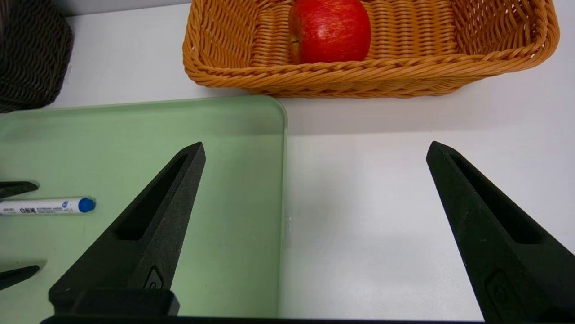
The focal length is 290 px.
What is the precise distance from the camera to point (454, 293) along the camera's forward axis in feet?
0.788

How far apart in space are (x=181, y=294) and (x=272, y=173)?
0.470ft

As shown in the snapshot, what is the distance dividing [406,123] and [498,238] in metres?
0.245

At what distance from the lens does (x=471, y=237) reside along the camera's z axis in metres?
0.083

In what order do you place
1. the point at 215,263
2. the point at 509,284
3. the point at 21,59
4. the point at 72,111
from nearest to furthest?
the point at 509,284
the point at 215,263
the point at 21,59
the point at 72,111

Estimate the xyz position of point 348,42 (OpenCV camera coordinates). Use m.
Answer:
(0.050, -0.104, 0.251)

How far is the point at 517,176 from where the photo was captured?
26.4 centimetres

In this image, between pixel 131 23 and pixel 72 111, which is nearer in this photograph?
pixel 72 111

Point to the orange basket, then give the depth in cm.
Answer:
[369, 78], 22.7 cm

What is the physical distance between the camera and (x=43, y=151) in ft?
1.165

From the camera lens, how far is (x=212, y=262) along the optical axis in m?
0.279

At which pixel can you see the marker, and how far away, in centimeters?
(45, 206), 31.0 centimeters

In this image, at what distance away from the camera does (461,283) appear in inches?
9.52

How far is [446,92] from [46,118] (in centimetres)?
47.7

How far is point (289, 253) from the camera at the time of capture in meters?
0.272

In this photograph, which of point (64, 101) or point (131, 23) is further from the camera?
point (131, 23)

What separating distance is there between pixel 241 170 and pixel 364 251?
0.145 metres

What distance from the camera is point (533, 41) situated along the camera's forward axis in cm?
21.5

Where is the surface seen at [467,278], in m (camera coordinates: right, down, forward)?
(0.149, 0.096, 0.242)
